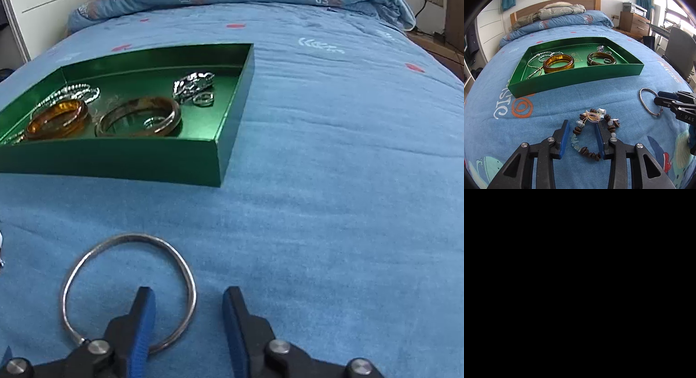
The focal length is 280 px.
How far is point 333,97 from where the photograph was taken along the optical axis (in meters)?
0.266

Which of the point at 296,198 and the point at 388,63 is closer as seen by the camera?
the point at 296,198

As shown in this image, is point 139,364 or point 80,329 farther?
point 80,329

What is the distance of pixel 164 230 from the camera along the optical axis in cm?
14.9

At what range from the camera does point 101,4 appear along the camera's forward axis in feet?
3.269

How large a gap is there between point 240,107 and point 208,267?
0.454 ft

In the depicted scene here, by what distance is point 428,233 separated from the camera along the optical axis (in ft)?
0.455

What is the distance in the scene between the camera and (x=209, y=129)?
22.1cm

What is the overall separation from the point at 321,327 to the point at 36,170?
23.5cm

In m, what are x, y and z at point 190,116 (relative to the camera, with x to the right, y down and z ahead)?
(-0.035, -0.064, 0.239)

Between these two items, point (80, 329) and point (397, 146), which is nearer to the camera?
point (80, 329)

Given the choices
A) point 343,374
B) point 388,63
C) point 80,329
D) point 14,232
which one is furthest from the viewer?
point 388,63

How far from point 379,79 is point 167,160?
1.034 ft

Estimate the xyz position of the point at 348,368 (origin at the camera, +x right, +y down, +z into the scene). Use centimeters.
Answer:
(3.7, 5.1, 6.5)

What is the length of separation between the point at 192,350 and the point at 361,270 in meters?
0.090

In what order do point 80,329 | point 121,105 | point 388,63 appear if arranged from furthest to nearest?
point 388,63 > point 121,105 > point 80,329

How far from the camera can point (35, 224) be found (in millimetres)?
154

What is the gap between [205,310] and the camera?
11.5 centimetres

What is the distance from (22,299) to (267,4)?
3.569ft

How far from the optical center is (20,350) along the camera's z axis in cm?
9.2

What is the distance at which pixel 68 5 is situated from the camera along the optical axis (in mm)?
1228

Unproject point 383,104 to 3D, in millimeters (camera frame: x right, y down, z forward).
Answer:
(167, -94, 260)
